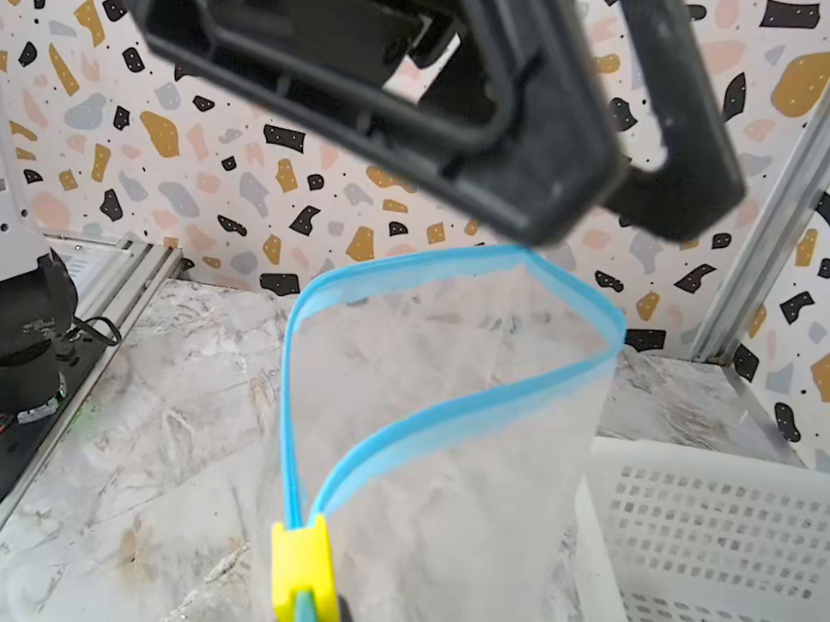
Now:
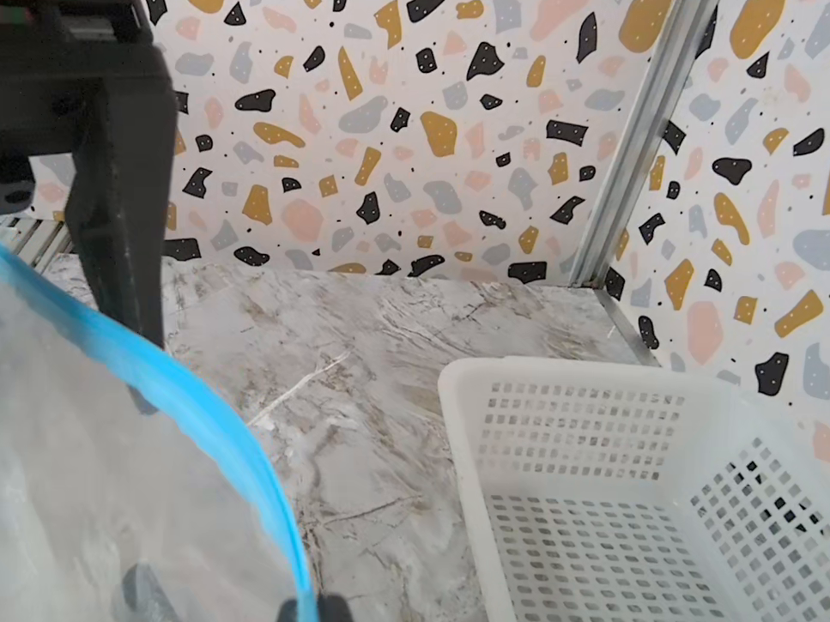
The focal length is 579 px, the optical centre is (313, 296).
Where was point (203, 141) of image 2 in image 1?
[315, 181]
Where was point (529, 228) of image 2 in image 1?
[649, 294]
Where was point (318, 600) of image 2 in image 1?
on the gripper
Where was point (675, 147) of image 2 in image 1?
out of view
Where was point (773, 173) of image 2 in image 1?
out of view
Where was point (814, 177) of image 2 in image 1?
out of view
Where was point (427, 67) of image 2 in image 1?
hidden
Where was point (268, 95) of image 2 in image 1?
hidden
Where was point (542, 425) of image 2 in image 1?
[675, 520]
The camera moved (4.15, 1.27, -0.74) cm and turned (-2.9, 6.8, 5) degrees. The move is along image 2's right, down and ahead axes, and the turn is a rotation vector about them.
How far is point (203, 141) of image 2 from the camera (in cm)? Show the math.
Match in image 1: (315, 181)
Lens distortion: small, but non-square pixels can throw off triangulation
Depth by eye ≈ 73.2 cm
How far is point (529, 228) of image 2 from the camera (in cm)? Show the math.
Match in image 1: (649, 294)
Lens distortion: small
Without the rotation = (649, 294) rotated by (2.9, -6.8, -5) degrees = (561, 241)
Disparity in x = 561 - 529 = 32 px
Pixels from centre = 561 - 313 = 248 px
Depth = (focal length · move right - pixels from centre · move ahead) / disparity = (579 · 4.15 - 248 · (-0.74)) / 32 = (2402.85 - (-183.52)) / 32 = 2586.37 / 32 = 80.8 cm
